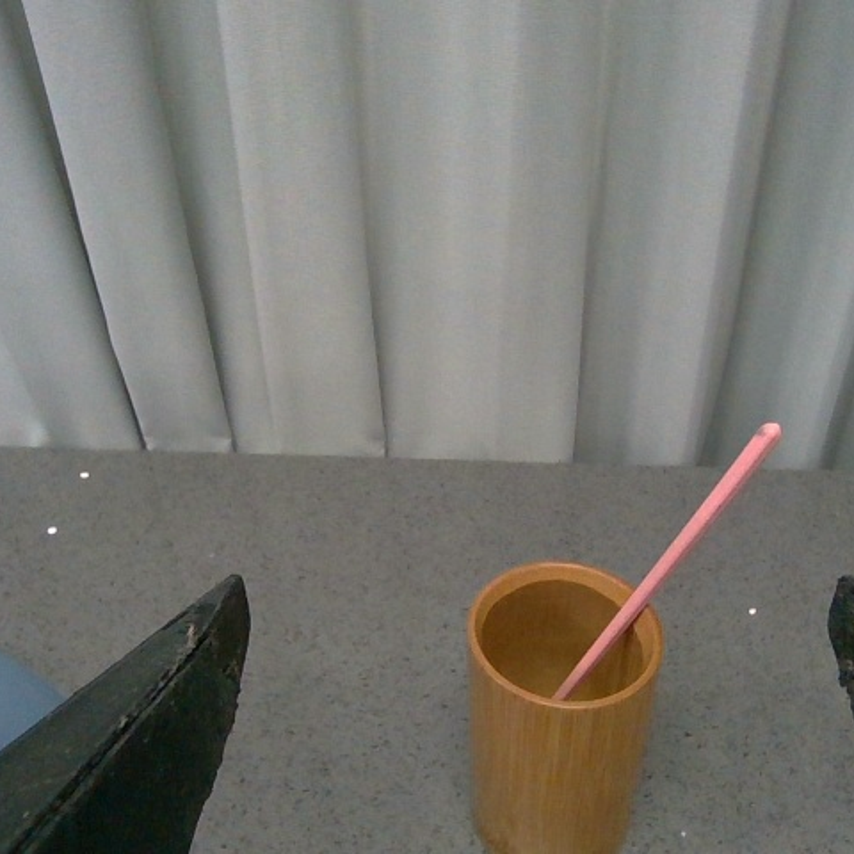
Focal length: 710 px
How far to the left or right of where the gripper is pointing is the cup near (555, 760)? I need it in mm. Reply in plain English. I need to move sideways to line up with the cup near (555, 760), and the move is 28mm right.
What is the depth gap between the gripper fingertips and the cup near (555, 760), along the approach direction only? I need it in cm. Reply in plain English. Only counting the approach direction, the cup near (555, 760) is forward of the fingertip plane by 10.5cm.
